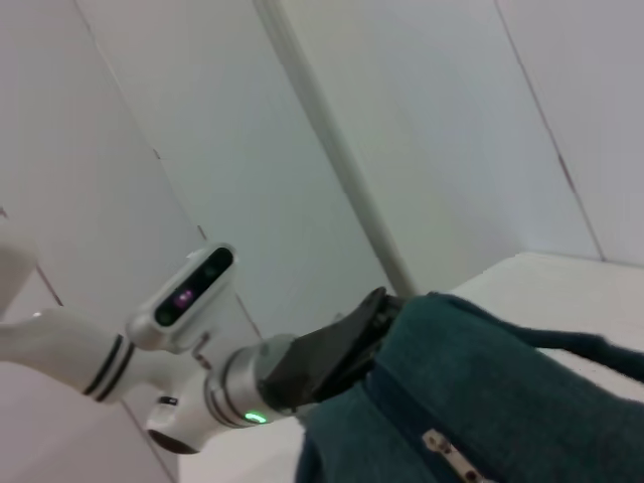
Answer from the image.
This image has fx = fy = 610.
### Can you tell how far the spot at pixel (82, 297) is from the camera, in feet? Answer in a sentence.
I'd estimate 4.7 feet.

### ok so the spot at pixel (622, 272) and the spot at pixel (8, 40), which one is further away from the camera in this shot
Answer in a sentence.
I'd go with the spot at pixel (8, 40).

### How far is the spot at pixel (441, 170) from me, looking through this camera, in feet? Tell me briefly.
Roughly 3.4 feet from the viewpoint.

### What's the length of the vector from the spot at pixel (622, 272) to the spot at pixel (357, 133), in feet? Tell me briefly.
Around 2.3 feet.

